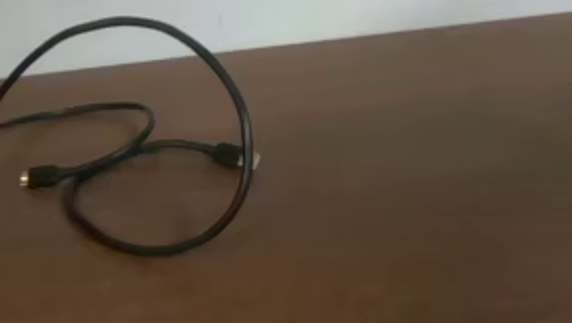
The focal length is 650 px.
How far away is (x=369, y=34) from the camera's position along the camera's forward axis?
0.672m

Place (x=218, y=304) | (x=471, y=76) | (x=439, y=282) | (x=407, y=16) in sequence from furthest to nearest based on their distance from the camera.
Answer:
1. (x=407, y=16)
2. (x=471, y=76)
3. (x=439, y=282)
4. (x=218, y=304)

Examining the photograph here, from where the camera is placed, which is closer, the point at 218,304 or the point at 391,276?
the point at 218,304

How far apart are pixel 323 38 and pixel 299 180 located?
0.252 meters

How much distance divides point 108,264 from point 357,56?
1.130 feet

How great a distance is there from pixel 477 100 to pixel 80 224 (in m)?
0.333

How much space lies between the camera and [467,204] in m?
0.431

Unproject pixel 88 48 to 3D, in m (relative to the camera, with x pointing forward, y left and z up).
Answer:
(0.590, 0.187, 0.107)

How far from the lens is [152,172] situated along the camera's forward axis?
1.475 feet

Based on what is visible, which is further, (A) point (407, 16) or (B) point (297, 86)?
(A) point (407, 16)

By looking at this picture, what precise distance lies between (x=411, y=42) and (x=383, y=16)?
1.56 inches

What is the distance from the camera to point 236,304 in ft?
1.137

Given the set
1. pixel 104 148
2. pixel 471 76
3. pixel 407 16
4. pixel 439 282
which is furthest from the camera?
pixel 407 16

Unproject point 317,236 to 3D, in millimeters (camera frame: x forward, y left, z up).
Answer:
(399, -17, -44)

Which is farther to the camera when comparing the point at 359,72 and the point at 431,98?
the point at 359,72

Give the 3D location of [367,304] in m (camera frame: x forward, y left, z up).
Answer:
(0.353, -0.040, -0.074)

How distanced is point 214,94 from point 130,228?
7.47 inches

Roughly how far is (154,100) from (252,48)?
0.139m

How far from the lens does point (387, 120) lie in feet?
1.716

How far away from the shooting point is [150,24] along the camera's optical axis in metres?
0.578

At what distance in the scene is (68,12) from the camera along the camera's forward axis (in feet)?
1.860

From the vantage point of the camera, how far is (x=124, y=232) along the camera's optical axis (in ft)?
1.287

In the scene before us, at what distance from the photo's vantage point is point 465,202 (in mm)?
433
